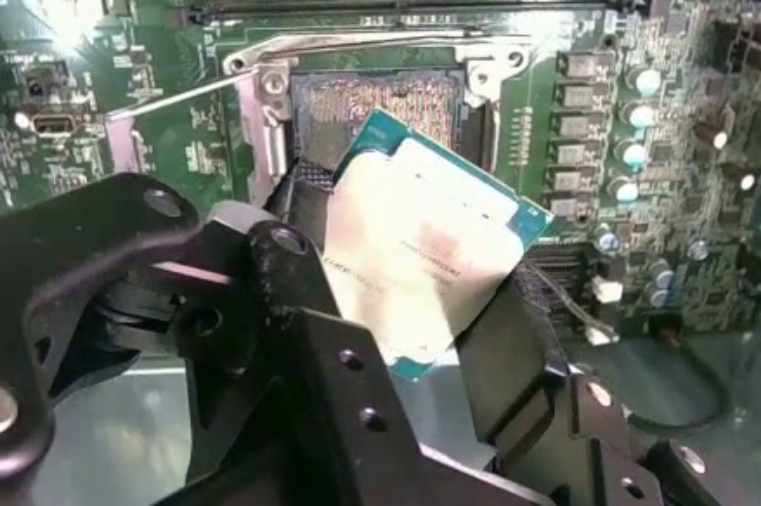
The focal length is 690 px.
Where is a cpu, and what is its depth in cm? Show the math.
Pixel: (416, 267)
Edge pixels: (327, 197), (488, 301)
Size in pixels = √((488 − 327)² + (301 − 197)²) = 192 px
True size ≈ 4.3 cm
Distance from the camera = focal length × true size / size in pixels = 690 × 4.3 / 192 = 15.5 cm
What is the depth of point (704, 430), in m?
0.248
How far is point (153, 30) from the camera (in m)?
0.225
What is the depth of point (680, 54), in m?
0.236
